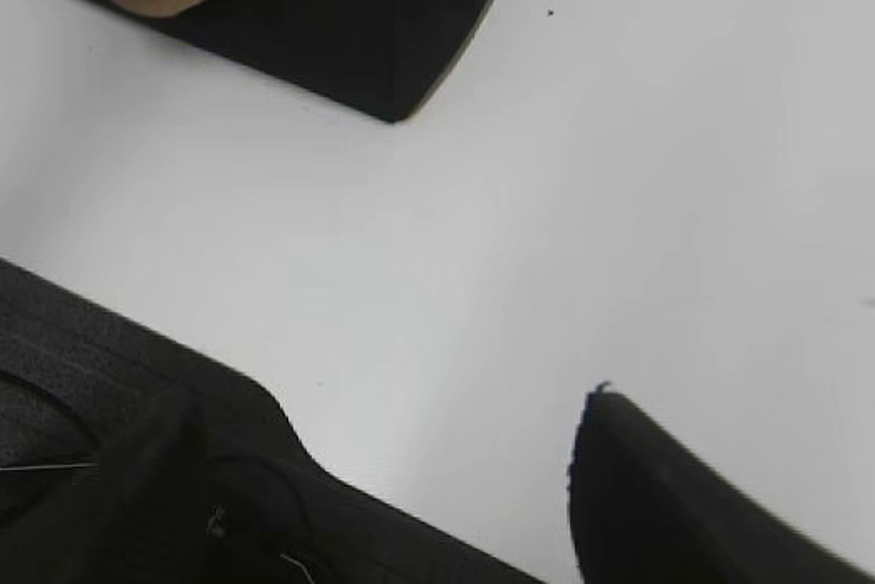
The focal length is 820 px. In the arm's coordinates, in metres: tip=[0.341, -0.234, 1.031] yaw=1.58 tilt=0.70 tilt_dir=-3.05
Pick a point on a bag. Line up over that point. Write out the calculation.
Bag: pixel (346, 7)
Going straight down, the gripper lands at: (421, 503)
Error right in the image ≈ -0.028 m
Error up in the image ≈ 0.211 m
Image right, in the arm's axes = (cos(yaw), sin(yaw)) = (cos(1.58), sin(1.58)) = (-0.009, 1.000)
Image up, in the arm's axes = (-sin(yaw), cos(yaw)) = (-1.000, -0.009)
Move = error right × image right + error up × image up = -0.028 × (-0.009, 1.000) + 0.211 × (-1.000, -0.009) = (-0.211, -0.030) m
Target = tip + move = (0.341, -0.234) + (-0.211, -0.030) = (0.130, -0.264) m
Length of the move = √((-0.211)² + (-0.030)²) = 0.213 m
Lined up to begin with (within 0.02 m)? 0.213 ≥ 0.02, so no
